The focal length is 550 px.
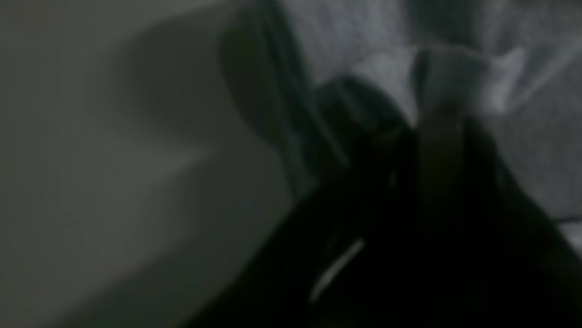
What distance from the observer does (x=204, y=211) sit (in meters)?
0.111

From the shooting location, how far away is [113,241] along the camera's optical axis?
0.364 feet

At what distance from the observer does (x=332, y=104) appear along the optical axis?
106 millimetres

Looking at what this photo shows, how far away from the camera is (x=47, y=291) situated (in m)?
0.110

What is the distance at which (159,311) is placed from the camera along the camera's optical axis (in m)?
0.110

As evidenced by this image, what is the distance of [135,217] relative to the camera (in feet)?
0.365

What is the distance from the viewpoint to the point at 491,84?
4.35 inches

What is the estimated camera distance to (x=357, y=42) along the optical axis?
0.108 metres

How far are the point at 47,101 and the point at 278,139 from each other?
41mm

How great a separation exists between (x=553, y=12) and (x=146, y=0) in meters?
0.084

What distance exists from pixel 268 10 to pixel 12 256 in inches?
2.49

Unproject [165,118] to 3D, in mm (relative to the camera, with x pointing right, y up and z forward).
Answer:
(-22, 8, 113)

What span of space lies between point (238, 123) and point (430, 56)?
4.1 cm

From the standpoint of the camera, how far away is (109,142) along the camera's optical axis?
0.113 m

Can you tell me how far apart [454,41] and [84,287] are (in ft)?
0.279

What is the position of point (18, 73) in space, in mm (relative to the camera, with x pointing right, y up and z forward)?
(-47, 16, 114)

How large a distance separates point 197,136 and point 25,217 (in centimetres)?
3.2

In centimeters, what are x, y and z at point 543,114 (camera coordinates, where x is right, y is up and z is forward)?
(5.4, 1.1, 11.1)
